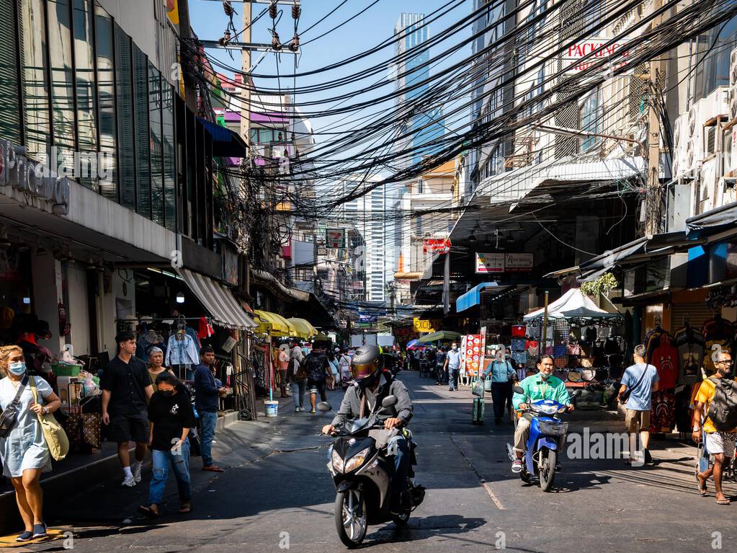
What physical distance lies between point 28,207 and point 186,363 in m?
6.21

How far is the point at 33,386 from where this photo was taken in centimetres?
718

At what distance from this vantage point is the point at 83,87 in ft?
38.3

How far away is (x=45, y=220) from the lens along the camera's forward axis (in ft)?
31.7

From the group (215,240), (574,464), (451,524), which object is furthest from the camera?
(215,240)

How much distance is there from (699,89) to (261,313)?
15118mm

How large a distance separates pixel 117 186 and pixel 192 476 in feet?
16.8

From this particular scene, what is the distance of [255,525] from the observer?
7506 mm

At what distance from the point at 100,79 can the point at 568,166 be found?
11288mm

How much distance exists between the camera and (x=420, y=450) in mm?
12905

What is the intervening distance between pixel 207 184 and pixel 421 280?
27.7m

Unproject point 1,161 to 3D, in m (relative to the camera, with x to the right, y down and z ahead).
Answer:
(-3.69, -1.15, 7.45)

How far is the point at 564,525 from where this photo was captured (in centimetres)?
728

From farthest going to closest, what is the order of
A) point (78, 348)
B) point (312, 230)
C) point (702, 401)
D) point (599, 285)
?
point (312, 230), point (599, 285), point (78, 348), point (702, 401)

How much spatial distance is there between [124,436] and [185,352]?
16.1 ft

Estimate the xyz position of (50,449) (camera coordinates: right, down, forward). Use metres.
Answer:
(-3.09, 1.69, 7.12)

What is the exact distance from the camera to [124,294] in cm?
1671

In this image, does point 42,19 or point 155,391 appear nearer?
point 155,391

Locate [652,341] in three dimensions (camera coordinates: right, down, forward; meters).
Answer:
(5.34, 1.22, 13.41)

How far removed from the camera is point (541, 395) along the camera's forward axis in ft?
31.9

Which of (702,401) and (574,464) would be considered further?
(574,464)

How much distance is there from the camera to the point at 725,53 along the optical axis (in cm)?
1473

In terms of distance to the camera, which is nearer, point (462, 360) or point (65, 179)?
point (65, 179)
